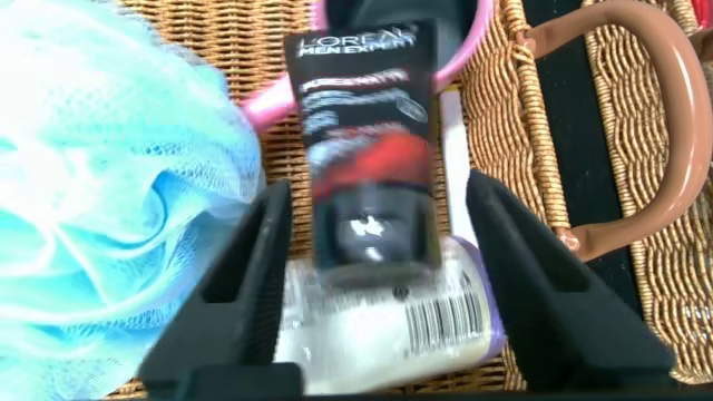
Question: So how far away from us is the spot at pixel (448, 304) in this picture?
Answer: 0.165 m from the camera.

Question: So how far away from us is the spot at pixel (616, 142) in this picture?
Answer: 0.261 m from the camera.

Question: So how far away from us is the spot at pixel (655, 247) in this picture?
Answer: 0.236 m from the camera.

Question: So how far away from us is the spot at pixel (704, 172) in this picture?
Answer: 0.127 m from the camera.

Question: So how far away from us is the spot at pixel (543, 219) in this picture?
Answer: 0.187 m from the camera.

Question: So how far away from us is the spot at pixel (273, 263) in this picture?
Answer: 0.091 m from the camera.

